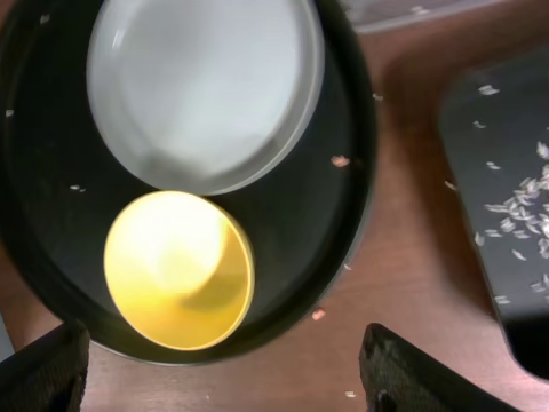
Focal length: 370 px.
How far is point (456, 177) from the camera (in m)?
0.24
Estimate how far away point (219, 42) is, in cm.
28.5
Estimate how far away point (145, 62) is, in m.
0.31
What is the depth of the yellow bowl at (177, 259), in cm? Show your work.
Physical size: about 12.1 cm
Edge pixels: (178, 192), (178, 349)
Size in pixels = 349 - 192 = 157 px
Depth = focal length * physical size / size in pixels = 370 * 12.1 / 157 = 28.5 cm
